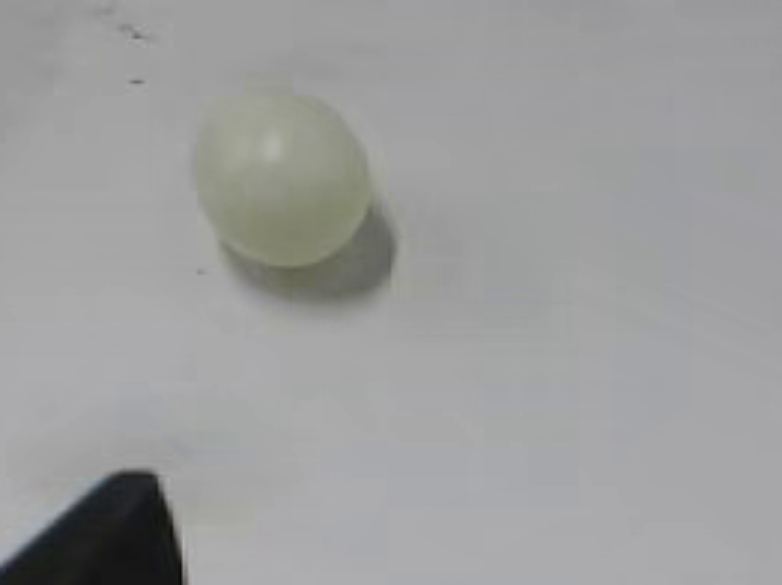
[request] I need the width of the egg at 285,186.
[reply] 4.5 cm.
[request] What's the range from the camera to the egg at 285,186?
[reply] 38.0 cm.
